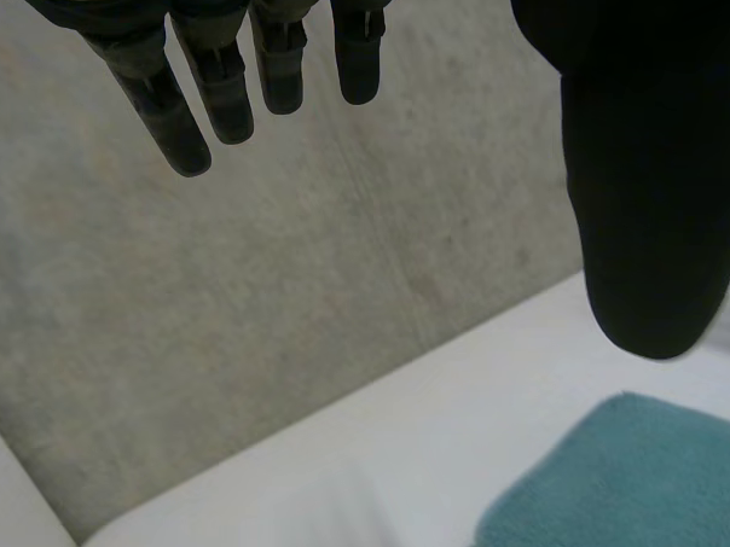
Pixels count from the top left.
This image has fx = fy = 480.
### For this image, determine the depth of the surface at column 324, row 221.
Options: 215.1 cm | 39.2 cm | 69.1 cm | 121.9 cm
69.1 cm

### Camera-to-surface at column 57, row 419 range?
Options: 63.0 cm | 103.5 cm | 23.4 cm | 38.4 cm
63.0 cm

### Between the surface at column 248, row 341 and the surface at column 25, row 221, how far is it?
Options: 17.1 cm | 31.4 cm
31.4 cm

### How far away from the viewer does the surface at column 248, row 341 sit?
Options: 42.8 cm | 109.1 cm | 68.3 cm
68.3 cm

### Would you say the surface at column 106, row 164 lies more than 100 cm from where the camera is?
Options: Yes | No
No

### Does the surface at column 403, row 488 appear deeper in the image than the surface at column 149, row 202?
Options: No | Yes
No

